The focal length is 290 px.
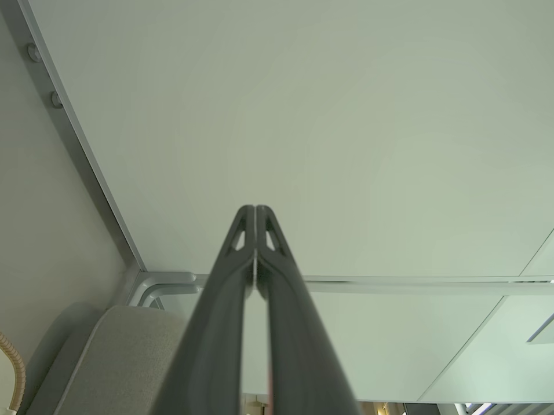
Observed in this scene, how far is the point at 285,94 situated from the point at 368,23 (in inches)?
6.86

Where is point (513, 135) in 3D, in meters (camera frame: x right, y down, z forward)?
(0.466, -0.143, 0.587)

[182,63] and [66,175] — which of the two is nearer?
[182,63]

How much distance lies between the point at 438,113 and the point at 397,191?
193mm

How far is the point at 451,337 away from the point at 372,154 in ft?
2.884

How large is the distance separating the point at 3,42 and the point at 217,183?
0.495 metres

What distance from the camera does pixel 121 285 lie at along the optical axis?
0.875 meters

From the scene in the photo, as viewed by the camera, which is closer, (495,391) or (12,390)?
(12,390)

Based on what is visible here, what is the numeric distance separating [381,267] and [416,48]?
59.0 cm

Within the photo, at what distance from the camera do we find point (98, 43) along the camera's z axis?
18.20 inches

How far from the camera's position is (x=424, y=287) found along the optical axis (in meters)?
0.912

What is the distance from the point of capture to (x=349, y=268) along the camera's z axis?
87.1cm

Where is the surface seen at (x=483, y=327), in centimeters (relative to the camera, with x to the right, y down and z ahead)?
(72.7, 42.5, 105.8)

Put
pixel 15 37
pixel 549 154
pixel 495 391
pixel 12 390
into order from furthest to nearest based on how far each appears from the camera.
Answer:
1. pixel 495 391
2. pixel 549 154
3. pixel 15 37
4. pixel 12 390

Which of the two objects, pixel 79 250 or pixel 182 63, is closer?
pixel 182 63

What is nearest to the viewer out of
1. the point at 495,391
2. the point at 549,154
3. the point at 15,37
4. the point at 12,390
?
the point at 12,390

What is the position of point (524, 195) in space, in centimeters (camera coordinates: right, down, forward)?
(56.5, -2.8, 68.5)

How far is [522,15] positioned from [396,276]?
674 mm

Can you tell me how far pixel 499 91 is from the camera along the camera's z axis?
20.84 inches

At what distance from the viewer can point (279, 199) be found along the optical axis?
703 millimetres

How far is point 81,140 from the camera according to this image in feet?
1.920

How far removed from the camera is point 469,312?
1002 millimetres

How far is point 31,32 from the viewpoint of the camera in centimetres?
44.6
